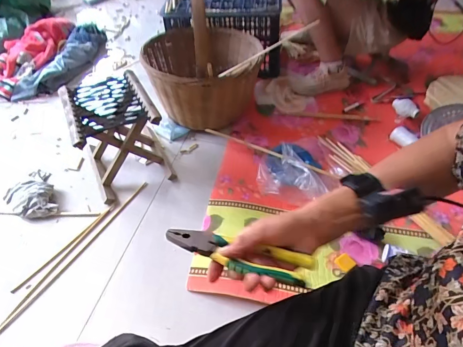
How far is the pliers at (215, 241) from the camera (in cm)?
38.2
